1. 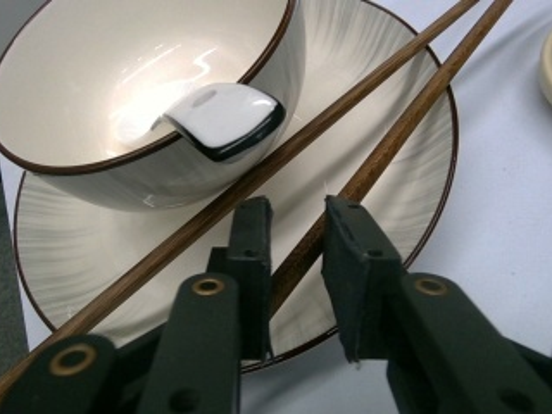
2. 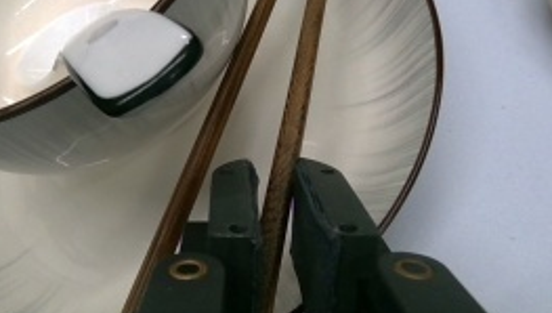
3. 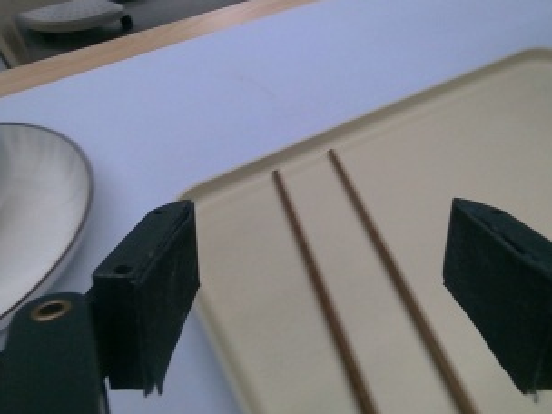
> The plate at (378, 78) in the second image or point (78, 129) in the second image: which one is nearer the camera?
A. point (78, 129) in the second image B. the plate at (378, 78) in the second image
A. point (78, 129) in the second image
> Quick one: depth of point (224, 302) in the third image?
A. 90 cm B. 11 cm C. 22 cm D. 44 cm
C. 22 cm
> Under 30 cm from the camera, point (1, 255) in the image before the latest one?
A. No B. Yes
B. Yes
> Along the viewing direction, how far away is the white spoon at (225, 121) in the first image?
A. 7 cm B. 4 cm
A. 7 cm
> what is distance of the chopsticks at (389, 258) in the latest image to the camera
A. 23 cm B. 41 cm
A. 23 cm
